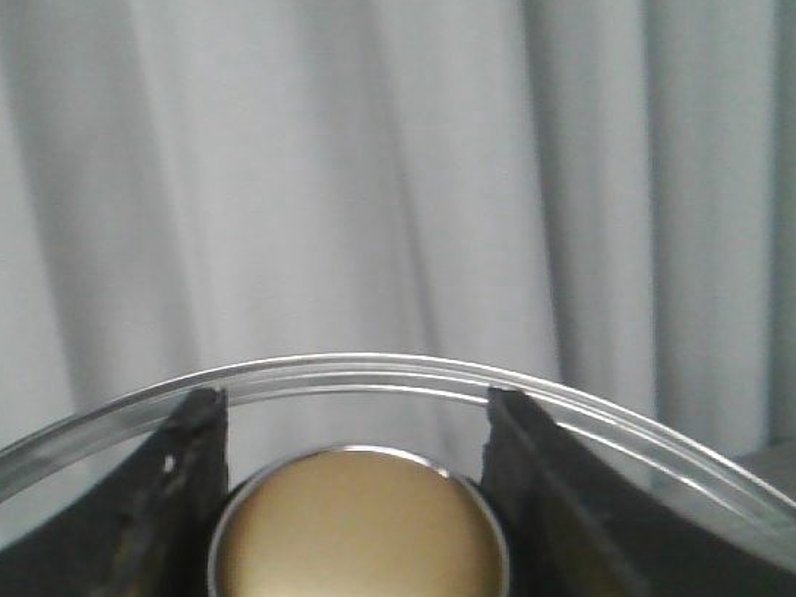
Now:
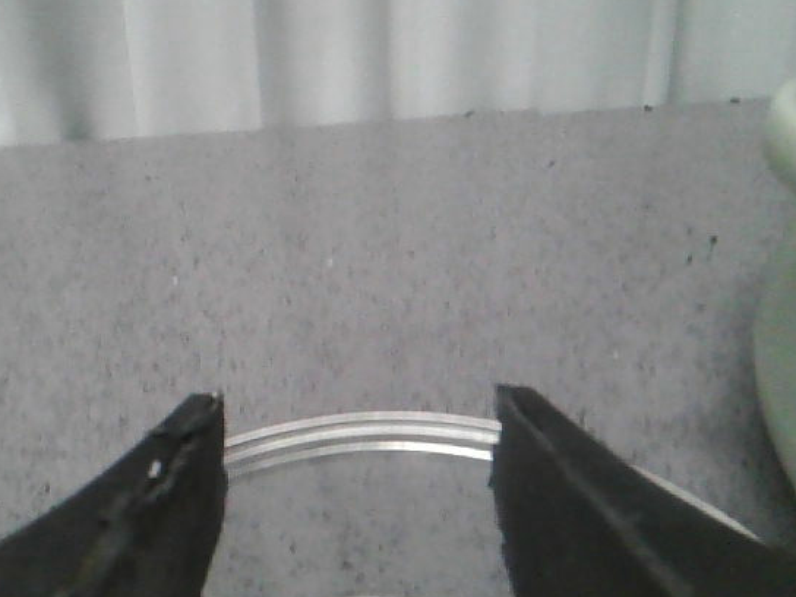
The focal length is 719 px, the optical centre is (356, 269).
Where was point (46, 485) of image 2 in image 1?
out of view
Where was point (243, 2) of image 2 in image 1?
hidden
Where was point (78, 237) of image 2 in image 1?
out of view
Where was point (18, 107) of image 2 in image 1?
out of view
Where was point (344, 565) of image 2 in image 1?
out of view
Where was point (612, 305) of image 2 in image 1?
out of view
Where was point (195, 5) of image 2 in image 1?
hidden
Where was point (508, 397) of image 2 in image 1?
on the gripper
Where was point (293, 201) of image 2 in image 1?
out of view
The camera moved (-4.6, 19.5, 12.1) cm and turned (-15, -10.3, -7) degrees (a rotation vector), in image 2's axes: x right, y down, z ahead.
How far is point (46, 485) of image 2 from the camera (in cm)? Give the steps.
In image 1: out of view, so can't triangulate
Estimated depth: about 23.3 cm
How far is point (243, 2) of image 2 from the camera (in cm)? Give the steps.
In image 1: hidden, so can't triangulate
Estimated depth: about 48.4 cm
